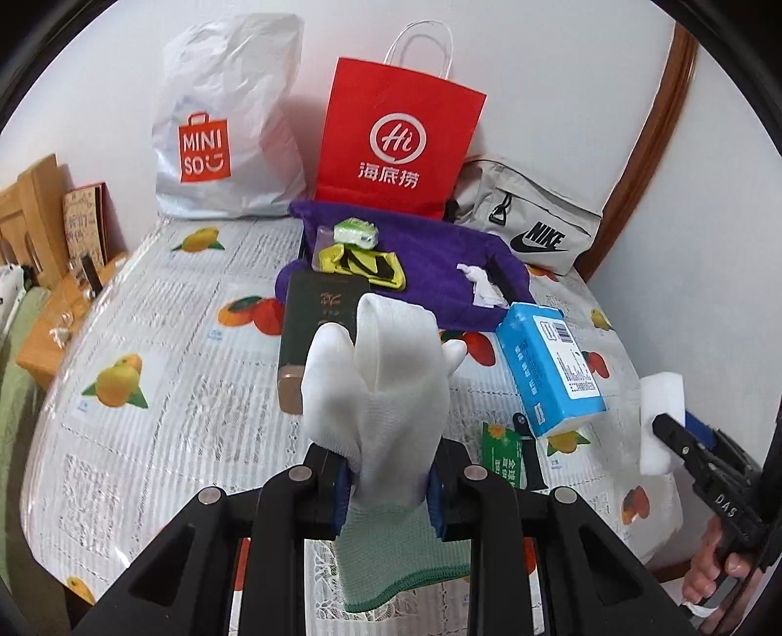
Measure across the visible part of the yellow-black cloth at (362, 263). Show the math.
Actual size ≈ 10.8 cm
Endpoints: (318, 252), (405, 274)
Apparent size = √((405 - 318)² + (274 - 252)²) = 90 px
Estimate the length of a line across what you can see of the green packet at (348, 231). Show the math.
Actual size ≈ 5.8 cm
Endpoints: (333, 228), (378, 237)
Apparent size = √((378 - 333)² + (237 - 228)²) = 46 px
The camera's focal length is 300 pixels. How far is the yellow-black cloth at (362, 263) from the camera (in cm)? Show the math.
Distance from the camera = focal length × actual size / apparent size = 300 × 10.8 / 90 = 36.0 cm
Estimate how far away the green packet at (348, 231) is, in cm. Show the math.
Distance from the camera = focal length × actual size / apparent size = 300 × 5.8 / 46 = 37.8 cm
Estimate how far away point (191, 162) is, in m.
0.295
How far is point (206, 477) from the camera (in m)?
0.189
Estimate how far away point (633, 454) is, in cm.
30.7
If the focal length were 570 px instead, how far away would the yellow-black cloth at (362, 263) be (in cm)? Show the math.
Distance from the camera = focal length × actual size / apparent size = 570 × 10.8 / 90 = 68.4 cm
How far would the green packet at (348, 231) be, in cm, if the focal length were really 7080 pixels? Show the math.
Distance from the camera = focal length × actual size / apparent size = 7080 × 5.8 / 46 = 892.7 cm
